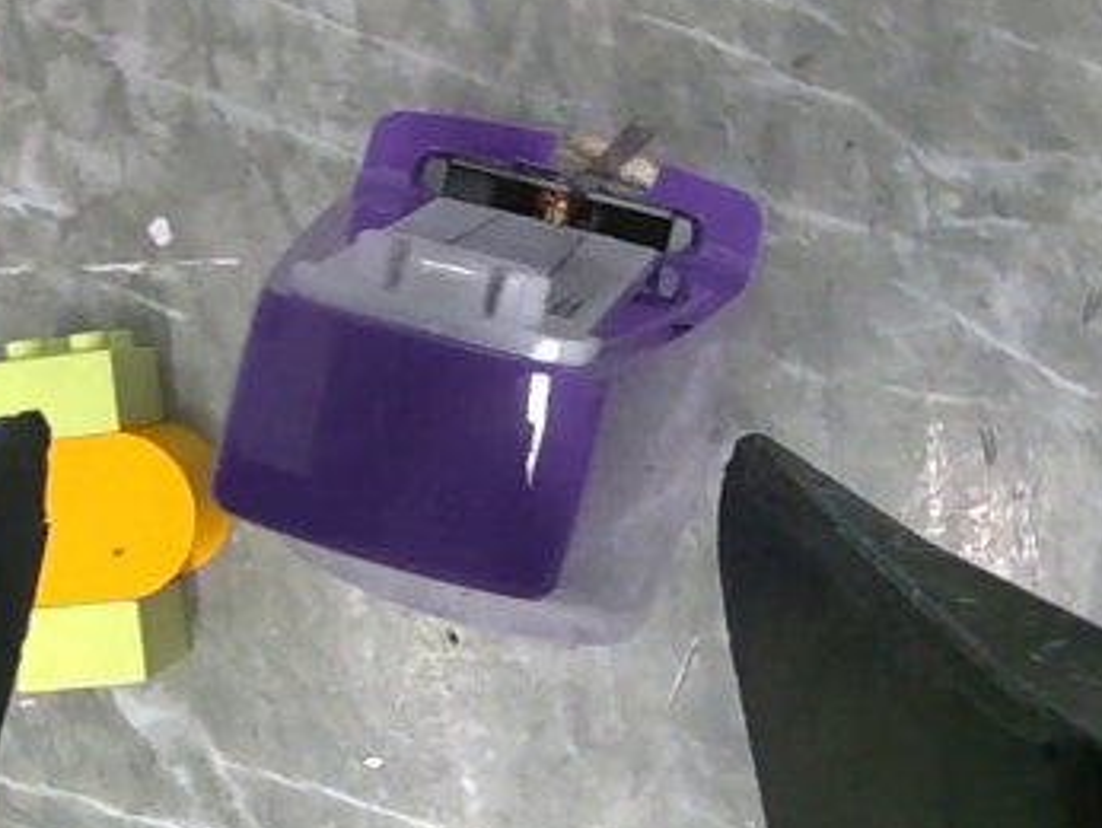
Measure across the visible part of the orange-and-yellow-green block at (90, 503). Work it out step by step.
Real span ≈ 8.3 cm
Endpoints: (34, 341), (151, 675)
Span in pixels = √((151 - 34)² + (675 - 341)²) = 354 px
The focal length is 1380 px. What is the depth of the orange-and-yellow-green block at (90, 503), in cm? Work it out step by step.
Distance from the camera = focal length · real span / span in pixels = 1380 · 8.3 / 354 = 32.4 cm
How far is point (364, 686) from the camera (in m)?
0.340
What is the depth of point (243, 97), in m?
0.348
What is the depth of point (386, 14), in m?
0.343
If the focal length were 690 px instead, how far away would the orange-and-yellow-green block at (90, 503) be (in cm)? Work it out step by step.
Distance from the camera = focal length · real span / span in pixels = 690 · 8.3 / 354 = 16.2 cm
